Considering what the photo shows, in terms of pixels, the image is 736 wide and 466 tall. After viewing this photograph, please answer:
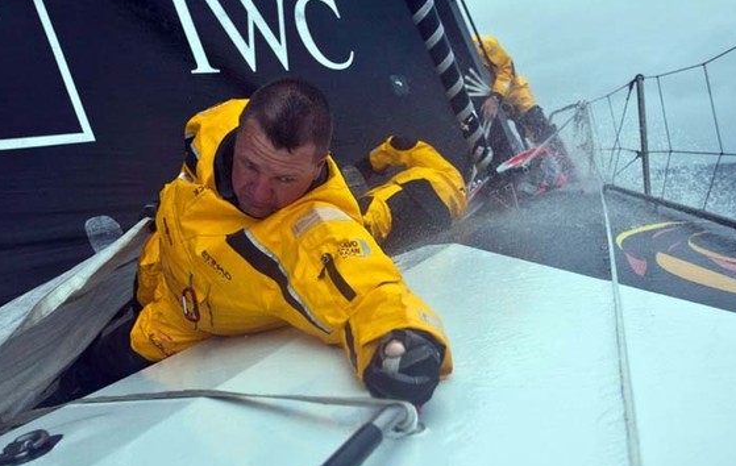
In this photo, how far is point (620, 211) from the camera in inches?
113

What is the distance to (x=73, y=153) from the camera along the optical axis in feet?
5.77

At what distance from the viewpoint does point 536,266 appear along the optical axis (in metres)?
1.45

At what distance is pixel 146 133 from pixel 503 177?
2.27 meters

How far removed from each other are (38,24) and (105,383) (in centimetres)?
117

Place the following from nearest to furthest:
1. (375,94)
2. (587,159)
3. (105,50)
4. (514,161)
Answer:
(105,50)
(375,94)
(514,161)
(587,159)

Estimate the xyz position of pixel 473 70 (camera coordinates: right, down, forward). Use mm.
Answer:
(791, -1187, 3607)

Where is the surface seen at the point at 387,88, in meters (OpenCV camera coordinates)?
(0.14, -0.85, 2.96)

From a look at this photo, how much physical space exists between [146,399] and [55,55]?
1355 millimetres

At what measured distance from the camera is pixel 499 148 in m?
3.80

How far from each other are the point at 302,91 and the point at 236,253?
38cm

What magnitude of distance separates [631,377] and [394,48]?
264cm

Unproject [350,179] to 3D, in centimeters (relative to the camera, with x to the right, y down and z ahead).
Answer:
(-7, -26, 246)

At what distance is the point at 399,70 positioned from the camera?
305 cm

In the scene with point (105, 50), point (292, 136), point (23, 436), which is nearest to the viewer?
point (23, 436)

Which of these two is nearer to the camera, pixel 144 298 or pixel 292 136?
pixel 292 136

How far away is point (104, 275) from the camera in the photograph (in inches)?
60.2

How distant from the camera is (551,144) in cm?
495

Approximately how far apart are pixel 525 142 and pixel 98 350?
14.1 ft

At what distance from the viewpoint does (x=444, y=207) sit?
1.96 m

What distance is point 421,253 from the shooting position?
5.87 feet

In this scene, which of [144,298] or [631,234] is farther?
[631,234]
